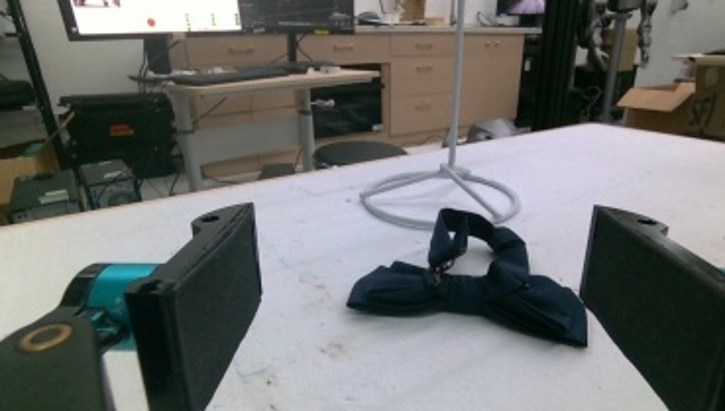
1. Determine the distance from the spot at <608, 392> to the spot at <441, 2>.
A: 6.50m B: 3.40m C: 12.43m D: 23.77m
B: 3.40m
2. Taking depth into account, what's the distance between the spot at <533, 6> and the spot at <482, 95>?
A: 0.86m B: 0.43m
A: 0.86m
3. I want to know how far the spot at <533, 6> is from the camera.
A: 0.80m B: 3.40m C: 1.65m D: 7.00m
B: 3.40m
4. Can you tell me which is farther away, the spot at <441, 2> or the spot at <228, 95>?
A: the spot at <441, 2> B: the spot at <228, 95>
A: the spot at <441, 2>
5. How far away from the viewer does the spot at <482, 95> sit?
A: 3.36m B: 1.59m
A: 3.36m
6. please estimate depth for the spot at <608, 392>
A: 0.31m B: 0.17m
B: 0.17m
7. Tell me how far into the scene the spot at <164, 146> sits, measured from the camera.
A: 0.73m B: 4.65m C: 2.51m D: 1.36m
C: 2.51m
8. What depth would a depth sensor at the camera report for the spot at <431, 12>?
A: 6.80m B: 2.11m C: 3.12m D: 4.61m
C: 3.12m
